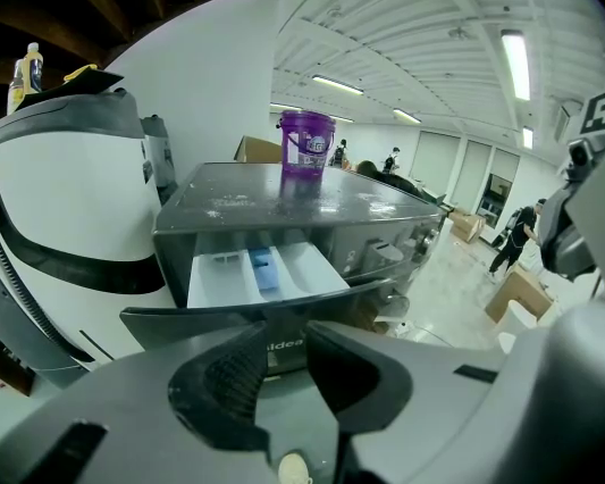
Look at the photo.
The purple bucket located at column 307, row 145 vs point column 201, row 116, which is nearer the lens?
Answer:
the purple bucket located at column 307, row 145
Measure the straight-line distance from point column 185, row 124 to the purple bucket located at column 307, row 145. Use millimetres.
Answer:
1246 millimetres
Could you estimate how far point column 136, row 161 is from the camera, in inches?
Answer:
11.6 inches
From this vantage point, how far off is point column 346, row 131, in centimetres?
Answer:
542.5 centimetres
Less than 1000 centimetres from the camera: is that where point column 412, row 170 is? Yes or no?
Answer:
yes
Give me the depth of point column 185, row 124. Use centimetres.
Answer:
99.1 centimetres
